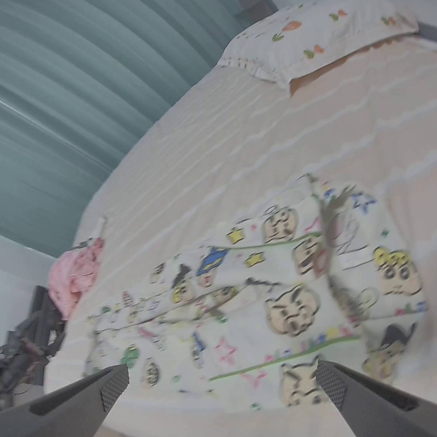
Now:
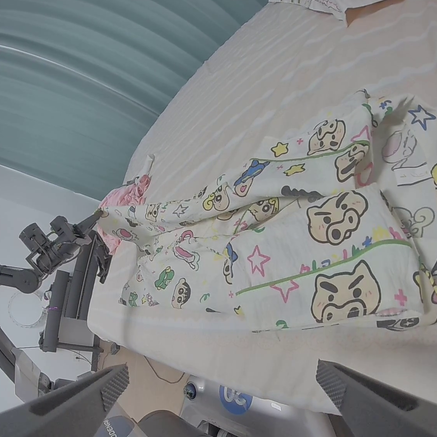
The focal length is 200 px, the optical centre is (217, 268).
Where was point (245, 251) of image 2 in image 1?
[212, 341]
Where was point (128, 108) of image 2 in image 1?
[81, 163]
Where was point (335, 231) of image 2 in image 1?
[292, 324]
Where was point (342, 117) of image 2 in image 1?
[292, 205]
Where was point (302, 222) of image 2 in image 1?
[262, 314]
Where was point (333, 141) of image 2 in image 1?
[286, 229]
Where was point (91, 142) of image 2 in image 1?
[43, 196]
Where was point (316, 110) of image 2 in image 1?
[265, 190]
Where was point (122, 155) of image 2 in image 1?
[73, 210]
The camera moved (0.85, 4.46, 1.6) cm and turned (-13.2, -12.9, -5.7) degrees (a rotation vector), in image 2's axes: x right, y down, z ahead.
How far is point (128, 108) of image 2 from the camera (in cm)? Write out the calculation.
In image 1: (81, 163)
Lens distortion: too large to triangulate
Depth: about 131.7 cm
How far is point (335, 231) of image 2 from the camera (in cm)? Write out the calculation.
In image 1: (292, 324)
Lens distortion: too large to triangulate
Depth: about 12.4 cm
